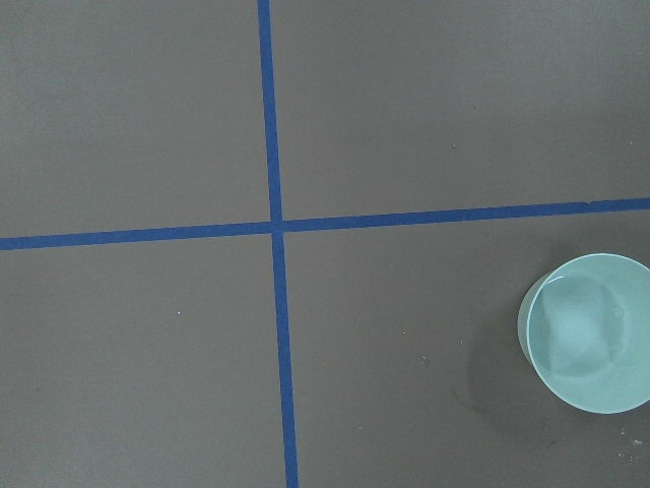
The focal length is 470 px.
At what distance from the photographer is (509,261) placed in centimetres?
41.1

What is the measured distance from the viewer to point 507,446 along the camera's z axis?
0.407m

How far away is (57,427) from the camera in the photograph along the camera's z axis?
40.3cm

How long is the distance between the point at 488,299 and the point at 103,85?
0.385m

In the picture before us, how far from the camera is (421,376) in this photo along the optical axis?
0.408 metres

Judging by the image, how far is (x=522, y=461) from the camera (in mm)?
406

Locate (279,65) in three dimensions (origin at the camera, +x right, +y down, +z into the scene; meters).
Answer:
(-0.040, -0.159, 0.415)

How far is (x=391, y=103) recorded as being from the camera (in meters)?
0.415

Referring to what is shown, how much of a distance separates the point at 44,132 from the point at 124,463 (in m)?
0.295

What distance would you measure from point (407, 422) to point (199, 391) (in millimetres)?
181

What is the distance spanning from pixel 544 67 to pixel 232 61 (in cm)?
27.7

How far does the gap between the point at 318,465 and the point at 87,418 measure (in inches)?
7.95

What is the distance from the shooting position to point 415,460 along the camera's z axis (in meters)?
0.406

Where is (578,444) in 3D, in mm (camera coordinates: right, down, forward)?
(220, 172, 407)

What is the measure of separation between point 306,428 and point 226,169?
0.235 metres

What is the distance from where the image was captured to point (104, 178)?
1.347ft

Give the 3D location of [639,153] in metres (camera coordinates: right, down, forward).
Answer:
(0.278, -0.082, 0.415)

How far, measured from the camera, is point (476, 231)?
0.412 m
